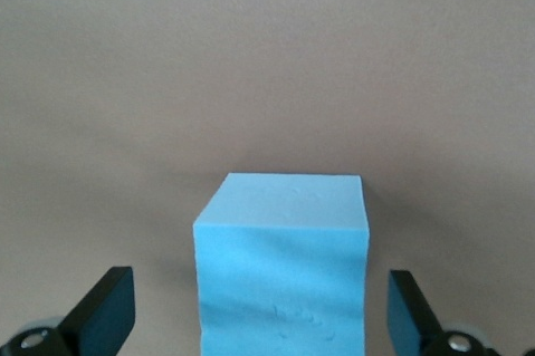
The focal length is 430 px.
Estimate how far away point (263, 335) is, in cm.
14.3
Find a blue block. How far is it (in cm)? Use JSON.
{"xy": [282, 241], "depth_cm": 13.8}
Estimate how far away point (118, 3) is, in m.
0.187
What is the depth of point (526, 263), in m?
0.193
